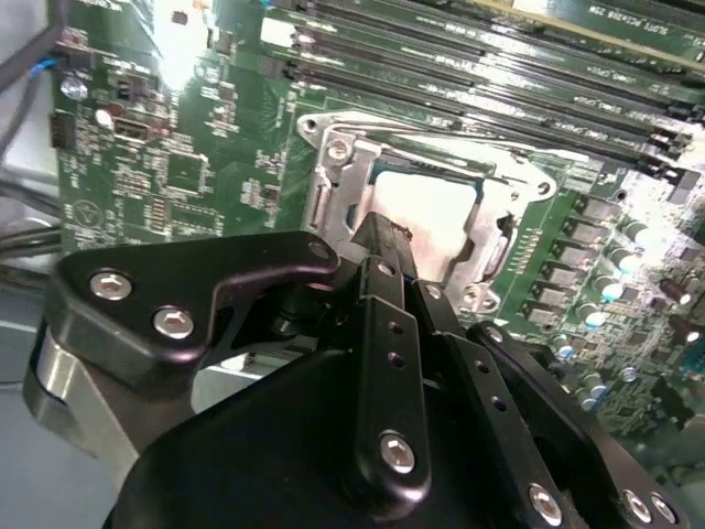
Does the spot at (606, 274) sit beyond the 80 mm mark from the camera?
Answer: yes
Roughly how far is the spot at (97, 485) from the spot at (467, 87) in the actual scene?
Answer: 191 mm
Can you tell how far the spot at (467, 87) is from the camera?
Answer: 155 mm
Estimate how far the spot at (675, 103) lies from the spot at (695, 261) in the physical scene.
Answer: 74 mm
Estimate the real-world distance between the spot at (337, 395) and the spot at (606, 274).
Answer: 159 mm
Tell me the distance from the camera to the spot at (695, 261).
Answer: 186 mm
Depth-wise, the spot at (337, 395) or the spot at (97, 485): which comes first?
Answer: the spot at (337, 395)
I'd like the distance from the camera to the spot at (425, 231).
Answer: 175 mm
